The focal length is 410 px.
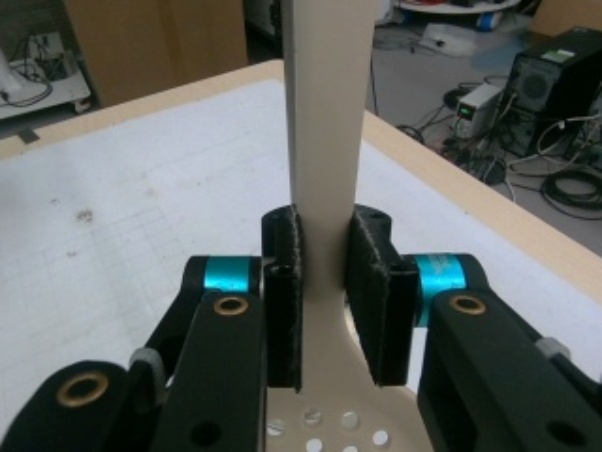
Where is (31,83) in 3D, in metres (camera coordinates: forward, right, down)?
(1.956, -1.346, -0.709)

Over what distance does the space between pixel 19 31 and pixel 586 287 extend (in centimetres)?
271.9

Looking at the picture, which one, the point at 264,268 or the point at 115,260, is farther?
the point at 115,260

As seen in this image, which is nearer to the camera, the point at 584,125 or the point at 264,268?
the point at 264,268

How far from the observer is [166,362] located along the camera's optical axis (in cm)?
6.7

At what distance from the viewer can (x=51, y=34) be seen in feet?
6.841

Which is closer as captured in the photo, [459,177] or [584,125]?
[459,177]

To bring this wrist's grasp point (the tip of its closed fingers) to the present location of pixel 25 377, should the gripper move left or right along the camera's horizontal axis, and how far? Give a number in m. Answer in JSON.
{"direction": "left", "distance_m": 0.211}

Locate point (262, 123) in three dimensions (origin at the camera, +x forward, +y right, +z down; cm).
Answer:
(55.5, -5.3, -14.0)

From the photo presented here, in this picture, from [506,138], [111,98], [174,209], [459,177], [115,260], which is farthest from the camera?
[111,98]

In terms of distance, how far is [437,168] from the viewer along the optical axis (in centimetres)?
47.7

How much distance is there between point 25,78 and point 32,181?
6.522 feet

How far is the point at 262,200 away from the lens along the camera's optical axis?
44.1cm

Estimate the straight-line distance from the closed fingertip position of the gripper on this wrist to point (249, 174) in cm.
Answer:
37.3

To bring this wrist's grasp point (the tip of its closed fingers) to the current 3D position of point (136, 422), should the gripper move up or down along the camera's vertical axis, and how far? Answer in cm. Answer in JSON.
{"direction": "down", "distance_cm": 1.9}

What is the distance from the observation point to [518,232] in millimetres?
400

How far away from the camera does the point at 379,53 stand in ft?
7.609

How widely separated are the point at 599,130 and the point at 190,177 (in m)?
1.498

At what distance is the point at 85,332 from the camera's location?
0.324 meters

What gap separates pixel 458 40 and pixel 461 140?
1.005 metres

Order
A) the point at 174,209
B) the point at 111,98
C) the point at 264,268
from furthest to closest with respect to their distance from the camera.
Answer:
the point at 111,98, the point at 174,209, the point at 264,268

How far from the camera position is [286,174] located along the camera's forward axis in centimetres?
47.2

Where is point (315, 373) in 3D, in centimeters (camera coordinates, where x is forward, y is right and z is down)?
(11.8, 0.4, 4.2)

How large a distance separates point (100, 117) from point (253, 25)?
2.014 metres

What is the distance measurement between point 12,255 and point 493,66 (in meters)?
2.333

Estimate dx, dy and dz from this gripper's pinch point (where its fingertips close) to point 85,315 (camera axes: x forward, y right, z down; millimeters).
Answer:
(223, -185, 69)

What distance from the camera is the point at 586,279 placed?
0.359 metres
